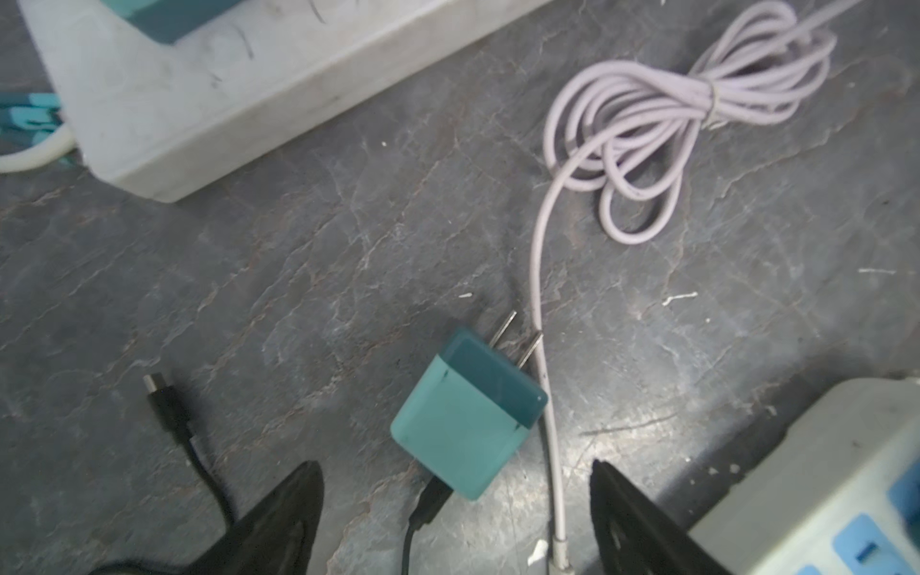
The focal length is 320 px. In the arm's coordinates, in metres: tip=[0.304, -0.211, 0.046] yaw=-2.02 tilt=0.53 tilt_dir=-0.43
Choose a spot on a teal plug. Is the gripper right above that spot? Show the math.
Teal plug: at (467, 416)
Spot straight below the gripper: (454, 452)
Error right in the picture: about 0.004 m
Error up in the picture: about 0.012 m
Picture right, in the arm's axes = (cos(yaw), sin(yaw)) = (cos(-2.02), sin(-2.02)) = (-0.434, -0.901)
Picture up, in the arm's axes = (-sin(yaw), cos(yaw)) = (0.901, -0.434)
Move = error right * picture right + error up * picture up = 0.004 * (-0.434, -0.901) + 0.012 * (0.901, -0.434) = (0.009, -0.009) m
Goal = tip + move = (0.304, -0.211) + (0.009, -0.009) = (0.313, -0.220) m
Length of the move = sqrt(0.009^2 + (-0.009)^2) = 0.013 m
Lined up (within 0.02 m)? 0.013 < 0.02, so yes
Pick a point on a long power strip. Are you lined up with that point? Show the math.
Long power strip: at (174, 112)
Spot straight below the gripper: (454, 452)
Error right in the picture: about -0.098 m
Error up in the picture: about 0.111 m
Picture right, in the arm's axes = (cos(yaw), sin(yaw)) = (cos(-2.02), sin(-2.02)) = (-0.434, -0.901)
Picture up, in the arm's axes = (-sin(yaw), cos(yaw)) = (0.901, -0.434)
Move = error right * picture right + error up * picture up = -0.098 * (-0.434, -0.901) + 0.111 * (0.901, -0.434) = (0.143, 0.040) m
Goal = tip + move = (0.304, -0.211) + (0.143, 0.040) = (0.447, -0.171) m
Length of the move = sqrt(0.143^2 + 0.040^2) = 0.148 m
Lined up (within 0.02 m)? 0.148 >= 0.02, so no
